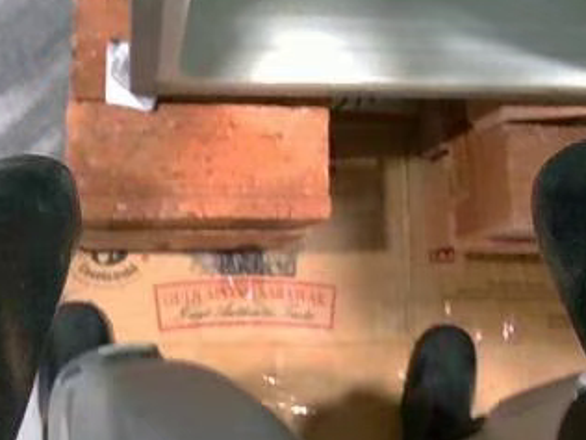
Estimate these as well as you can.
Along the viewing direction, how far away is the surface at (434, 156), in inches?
30.5 inches
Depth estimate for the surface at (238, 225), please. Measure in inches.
23.9 inches
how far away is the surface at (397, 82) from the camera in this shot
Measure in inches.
22.3 inches
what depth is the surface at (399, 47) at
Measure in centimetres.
56.8 centimetres
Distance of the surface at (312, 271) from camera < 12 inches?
No
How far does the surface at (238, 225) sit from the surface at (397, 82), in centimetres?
16.8 centimetres
